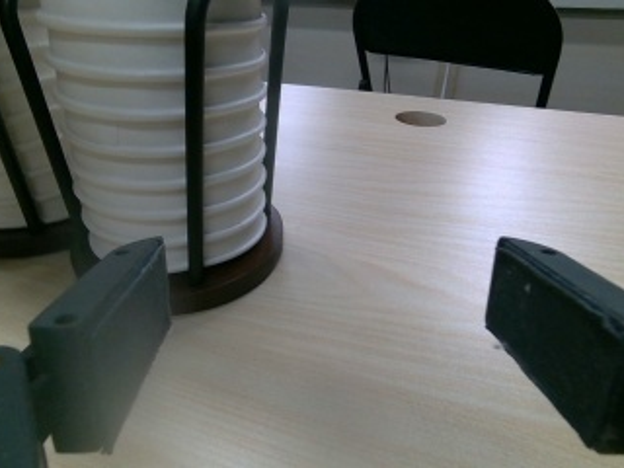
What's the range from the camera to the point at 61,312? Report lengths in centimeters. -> In camera coordinates, the point at 61,312 has a depth of 6.6cm.
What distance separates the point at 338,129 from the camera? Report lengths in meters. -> The point at 338,129 sits 0.392m from the camera.
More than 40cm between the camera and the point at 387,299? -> no
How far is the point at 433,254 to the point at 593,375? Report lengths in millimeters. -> Measured point to point, the point at 433,254 and the point at 593,375 are 161mm apart.
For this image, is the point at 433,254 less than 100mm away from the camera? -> no
